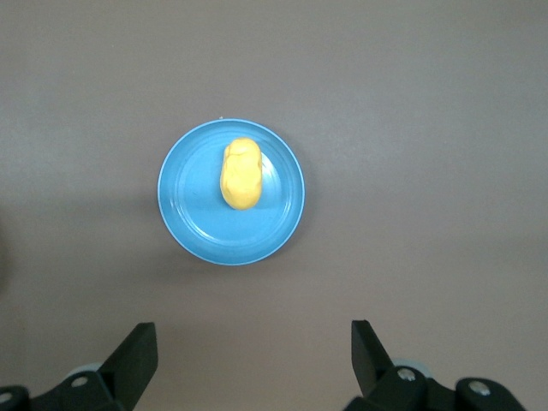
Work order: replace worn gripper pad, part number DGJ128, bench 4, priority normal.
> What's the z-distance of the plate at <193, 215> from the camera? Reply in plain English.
In camera coordinates, the plate at <193, 215> has a depth of 46.3 cm.
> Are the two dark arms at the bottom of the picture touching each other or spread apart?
Spread apart
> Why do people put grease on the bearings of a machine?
Grease reduces friction and wear so the moving parts turn smoothly and last longer.
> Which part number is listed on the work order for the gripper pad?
The part number listed is DGJ128.
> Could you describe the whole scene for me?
A round blue plate sits on a plain grey-brown surface with a lumpy yellow object, rather like a potato, resting on it. Two black gripper arms reach in from the bottom corners of the view. The rest of the surface is bare, with some soft shadows and reflections.
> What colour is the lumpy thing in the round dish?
It is yellow.
